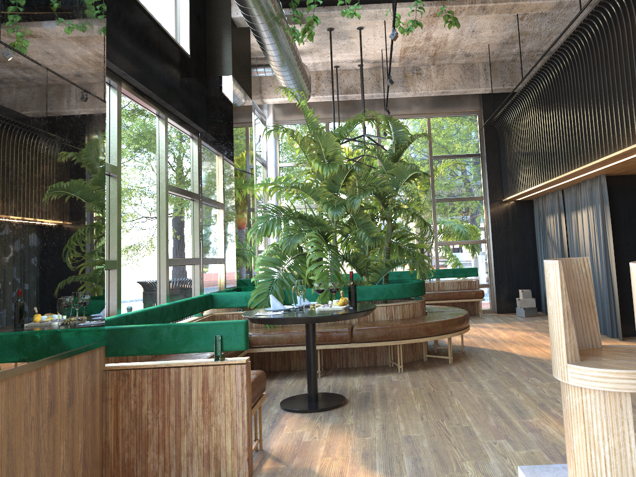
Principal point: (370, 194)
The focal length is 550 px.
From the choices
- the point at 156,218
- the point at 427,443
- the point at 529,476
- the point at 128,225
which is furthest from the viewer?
the point at 156,218

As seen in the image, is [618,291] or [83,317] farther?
[618,291]

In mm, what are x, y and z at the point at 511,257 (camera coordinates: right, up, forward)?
(2564, -1147, 10028)

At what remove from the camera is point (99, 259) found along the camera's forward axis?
9.98 ft

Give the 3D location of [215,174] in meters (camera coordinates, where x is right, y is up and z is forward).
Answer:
(-1.73, 0.23, 6.16)

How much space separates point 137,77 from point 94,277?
2000mm

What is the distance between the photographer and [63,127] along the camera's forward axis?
274 centimetres

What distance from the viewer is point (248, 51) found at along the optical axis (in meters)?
7.24

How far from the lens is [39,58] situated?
8.42 ft

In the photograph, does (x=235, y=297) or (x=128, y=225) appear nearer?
(x=128, y=225)

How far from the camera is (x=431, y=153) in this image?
1042 cm

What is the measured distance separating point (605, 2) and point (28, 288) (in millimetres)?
5300

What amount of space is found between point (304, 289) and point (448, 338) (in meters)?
2.13

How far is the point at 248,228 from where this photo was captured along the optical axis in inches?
265

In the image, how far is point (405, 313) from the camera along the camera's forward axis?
599cm

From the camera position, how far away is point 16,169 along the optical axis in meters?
2.36

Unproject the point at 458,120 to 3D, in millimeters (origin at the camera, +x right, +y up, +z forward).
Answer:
(1682, 1419, 10546)

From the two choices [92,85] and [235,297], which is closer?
[92,85]

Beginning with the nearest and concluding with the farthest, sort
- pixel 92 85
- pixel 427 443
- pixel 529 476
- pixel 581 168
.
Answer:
1. pixel 529 476
2. pixel 92 85
3. pixel 427 443
4. pixel 581 168

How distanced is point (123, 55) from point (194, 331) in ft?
7.45

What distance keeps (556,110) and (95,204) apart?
5763 mm

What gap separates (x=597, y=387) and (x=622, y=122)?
12.9 ft

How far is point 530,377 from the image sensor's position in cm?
497
